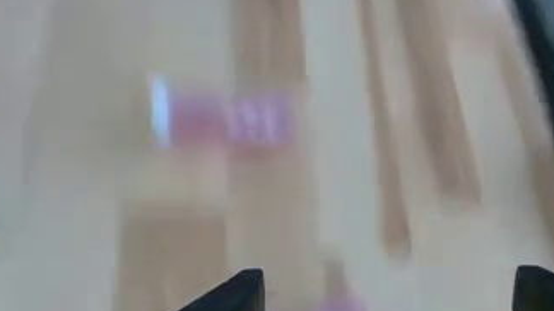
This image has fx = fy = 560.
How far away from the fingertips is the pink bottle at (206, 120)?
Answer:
0.20 m
